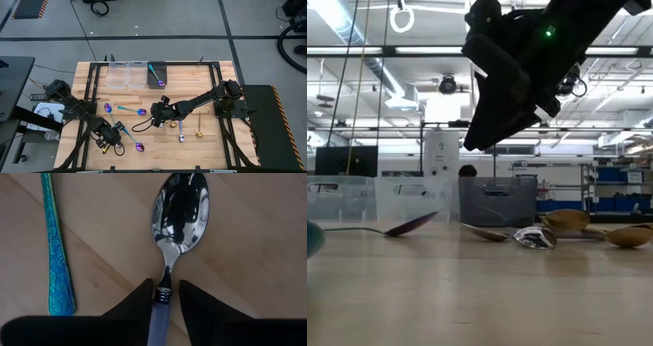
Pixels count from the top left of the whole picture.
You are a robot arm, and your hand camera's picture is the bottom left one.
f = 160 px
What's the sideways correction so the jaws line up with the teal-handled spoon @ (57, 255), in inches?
2.9 inches to the left
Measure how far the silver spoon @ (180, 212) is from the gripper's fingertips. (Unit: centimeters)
Approximately 5.1 centimeters
